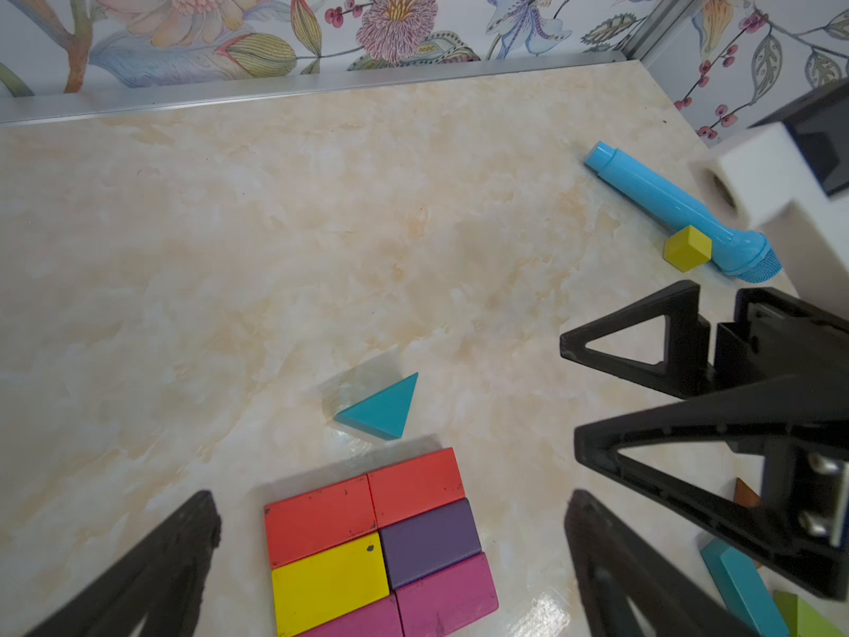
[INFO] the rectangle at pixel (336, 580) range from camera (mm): 194
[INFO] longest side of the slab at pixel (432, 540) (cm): 5.9
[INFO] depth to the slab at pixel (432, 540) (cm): 21.5
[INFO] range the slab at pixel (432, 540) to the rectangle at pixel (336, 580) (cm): 5.9
